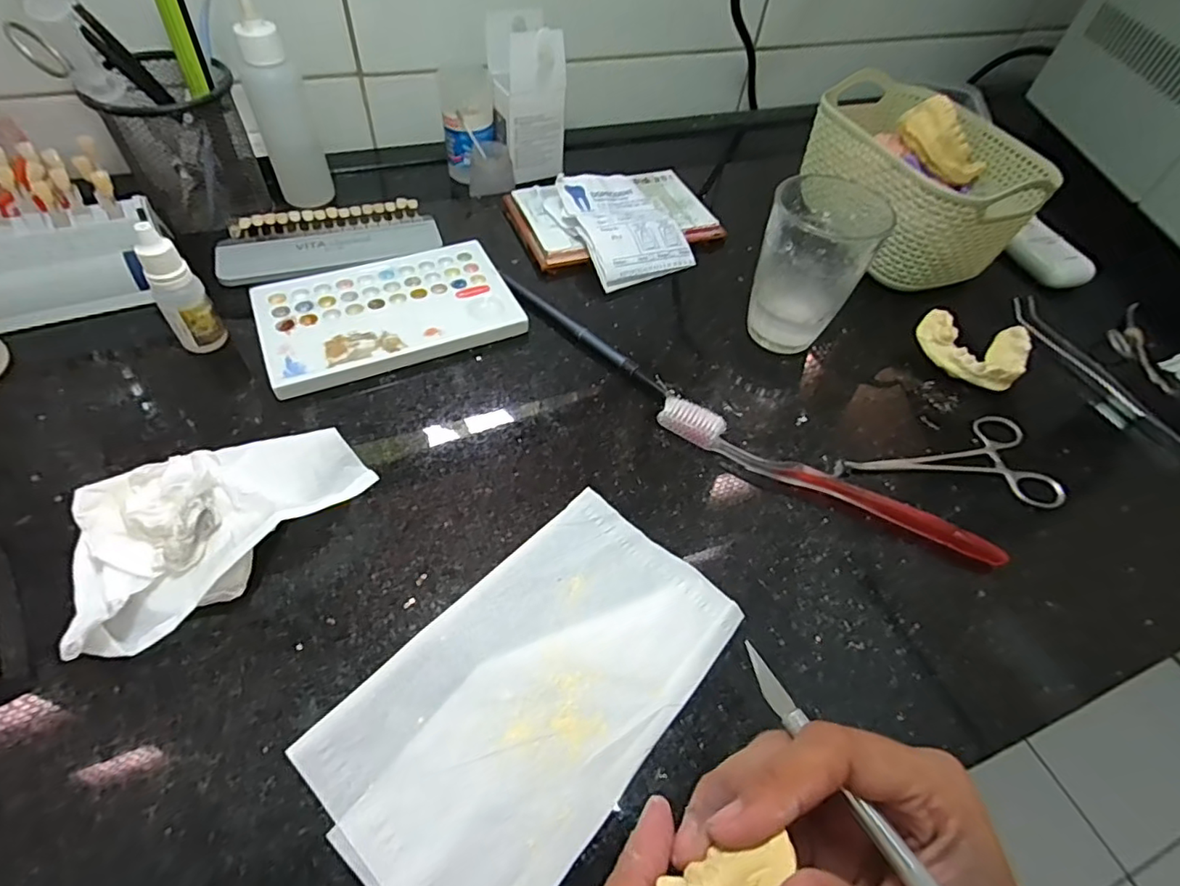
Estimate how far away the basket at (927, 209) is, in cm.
45.3
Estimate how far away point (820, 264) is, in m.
0.332
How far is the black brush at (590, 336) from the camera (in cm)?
37.5
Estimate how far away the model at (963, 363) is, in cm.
38.4
